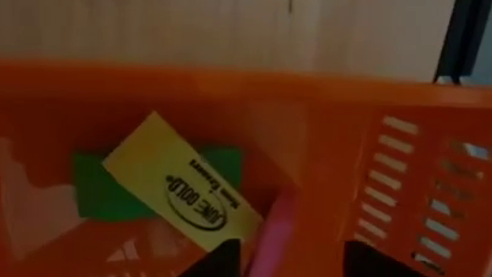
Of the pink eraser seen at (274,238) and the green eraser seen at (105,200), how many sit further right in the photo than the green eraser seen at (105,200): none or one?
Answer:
one
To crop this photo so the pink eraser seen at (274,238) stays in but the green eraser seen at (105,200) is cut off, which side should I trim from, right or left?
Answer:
left
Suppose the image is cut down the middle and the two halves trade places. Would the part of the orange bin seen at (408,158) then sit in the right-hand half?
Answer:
no
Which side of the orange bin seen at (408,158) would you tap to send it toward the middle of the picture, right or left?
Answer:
right
